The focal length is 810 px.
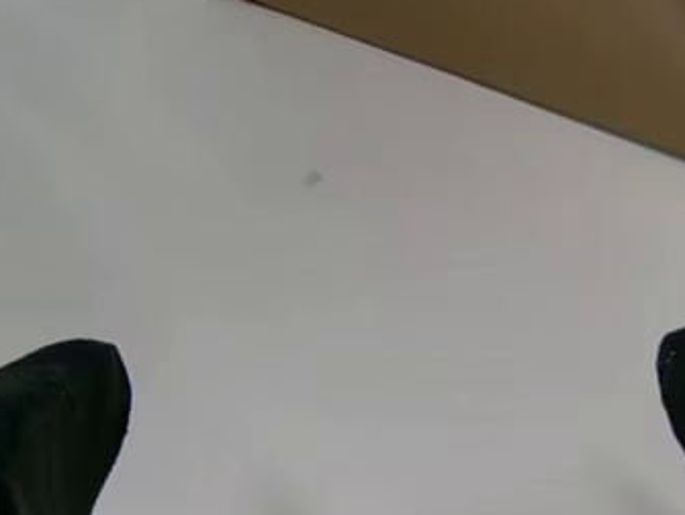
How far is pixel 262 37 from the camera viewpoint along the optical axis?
304mm

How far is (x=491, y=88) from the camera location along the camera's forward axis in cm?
27.6

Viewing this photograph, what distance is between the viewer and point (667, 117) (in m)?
0.239

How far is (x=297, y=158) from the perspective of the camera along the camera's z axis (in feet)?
0.880

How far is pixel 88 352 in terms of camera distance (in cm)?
9.4

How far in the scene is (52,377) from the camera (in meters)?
0.082

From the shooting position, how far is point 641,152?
25.6cm

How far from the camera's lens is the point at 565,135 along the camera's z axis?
0.263 meters
